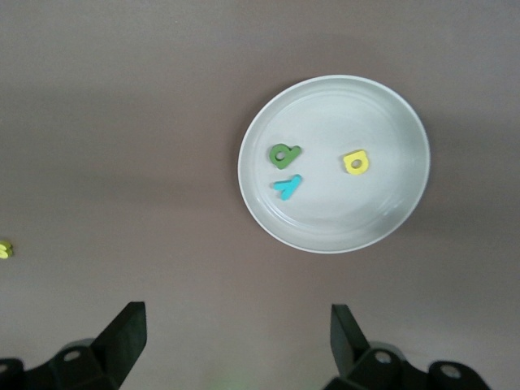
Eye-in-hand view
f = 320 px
- left or right to line up w/ the beige plate located at (357, 214)?
- right
- how far ahead of the gripper tips is the beige plate located at (357, 214) along its axis
- 20.7 cm
- up or down, tool frame, gripper line to the beige plate located at (357, 214), how far
- 1.4 cm up
